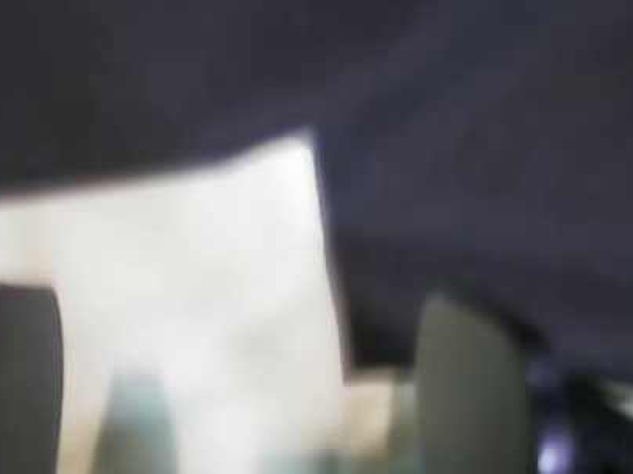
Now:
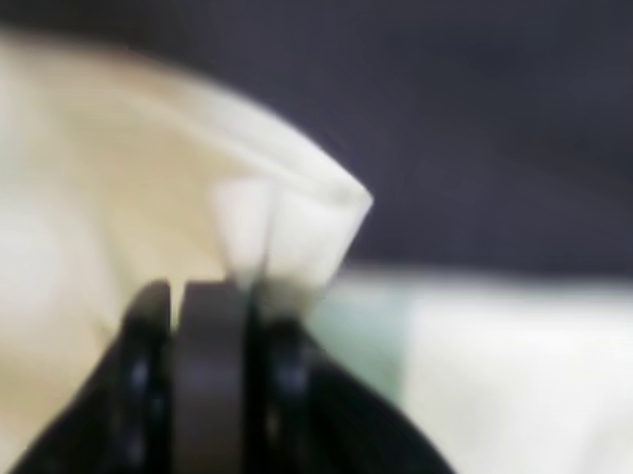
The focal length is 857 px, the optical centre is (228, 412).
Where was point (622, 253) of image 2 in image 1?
[377, 345]
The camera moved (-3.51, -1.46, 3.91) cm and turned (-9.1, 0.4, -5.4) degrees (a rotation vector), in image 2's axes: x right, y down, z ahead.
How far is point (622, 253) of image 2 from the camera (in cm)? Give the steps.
Match in image 1: (377, 345)
Lens distortion: small
Corrected for the turn = (377, 345) rotated by (9.1, -0.4, 5.4) degrees = (387, 220)
Parallax in x = 387 - 622 = -235 px
Pixels from centre = 387 - 228 = 159 px
Depth = (focal length · move right - pixels from centre · move ahead) / parallax = (857 · (-3.51) - 159 · 3.91) / (-235) = (-3008.07 - 621.69) / (-235) = -3629.76 / (-235) = 15.4 cm
